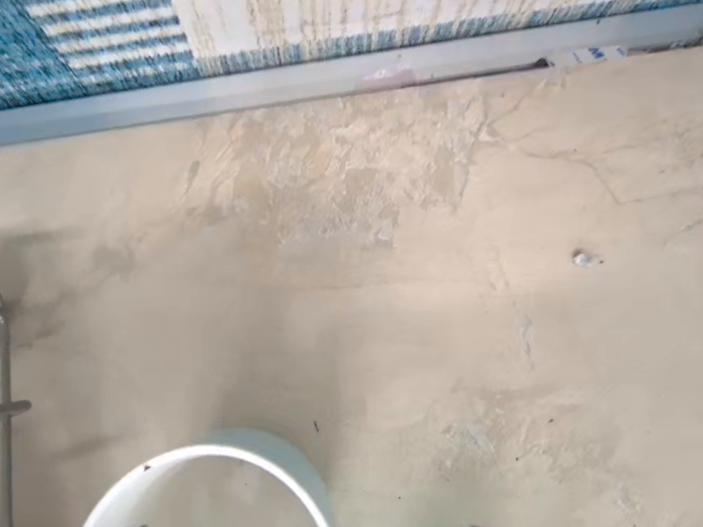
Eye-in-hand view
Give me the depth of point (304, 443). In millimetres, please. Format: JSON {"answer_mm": 251}
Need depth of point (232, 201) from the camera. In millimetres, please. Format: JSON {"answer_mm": 271}
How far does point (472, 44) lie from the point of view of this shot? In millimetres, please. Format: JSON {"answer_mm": 309}
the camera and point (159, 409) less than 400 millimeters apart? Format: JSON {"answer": true}
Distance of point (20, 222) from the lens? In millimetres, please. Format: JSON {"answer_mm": 263}
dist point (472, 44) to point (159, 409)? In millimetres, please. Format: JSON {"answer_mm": 256}
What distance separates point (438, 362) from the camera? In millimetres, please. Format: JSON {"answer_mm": 261}
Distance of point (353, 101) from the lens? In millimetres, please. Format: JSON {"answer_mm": 284}
